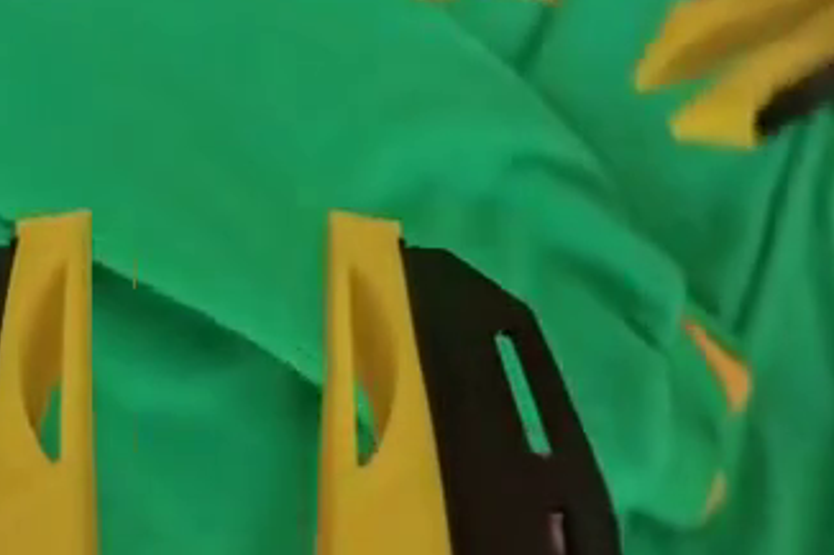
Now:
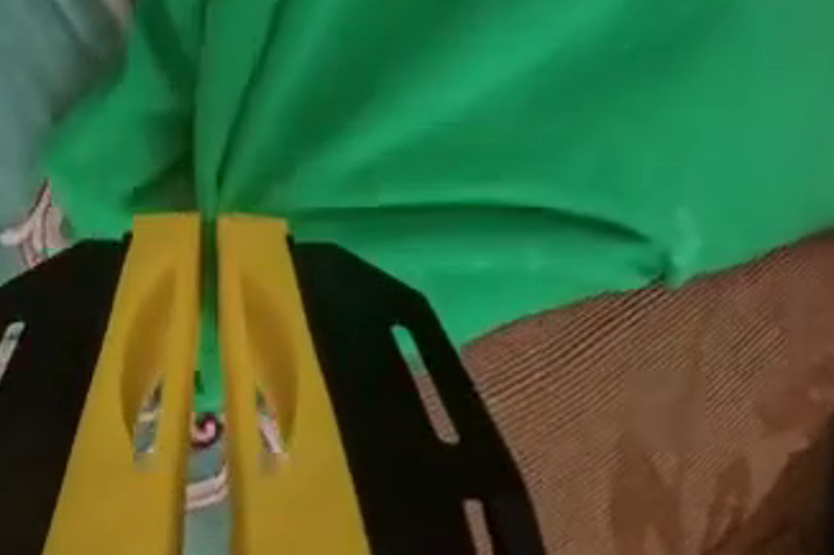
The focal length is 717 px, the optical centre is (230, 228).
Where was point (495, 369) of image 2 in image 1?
out of view
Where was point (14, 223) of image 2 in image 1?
out of view
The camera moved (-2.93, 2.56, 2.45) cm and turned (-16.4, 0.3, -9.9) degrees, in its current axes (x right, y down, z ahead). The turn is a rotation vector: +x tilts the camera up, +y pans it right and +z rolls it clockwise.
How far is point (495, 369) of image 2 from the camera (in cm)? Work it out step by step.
Match in image 1: out of view, so can't triangulate
Depth by eye: about 24.8 cm
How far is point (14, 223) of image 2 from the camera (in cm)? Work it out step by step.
Match in image 1: out of view, so can't triangulate
Depth by eye: about 21.1 cm
